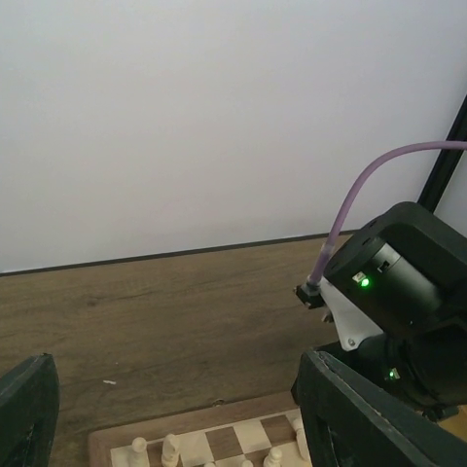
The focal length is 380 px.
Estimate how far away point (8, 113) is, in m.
0.517
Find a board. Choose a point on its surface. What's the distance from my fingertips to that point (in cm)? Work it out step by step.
Where the fingertips would meet: pixel (179, 375), depth ≈ 9.5 cm
Board: pixel (230, 433), depth ≈ 38.8 cm
Ahead = object depth - fingertip depth = 38.8 - 9.5 = 29.3 cm
Right of the fingertips ≈ 5.4 cm
Down from the fingertips ≈ 16.6 cm
Straight-line distance = sqrt(ahead^2 + right^2 + down^2) = sqrt(29.3^2 + 5.4^2 + 16.6^2) = 34.1 cm
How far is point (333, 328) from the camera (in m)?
0.562
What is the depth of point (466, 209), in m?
0.801
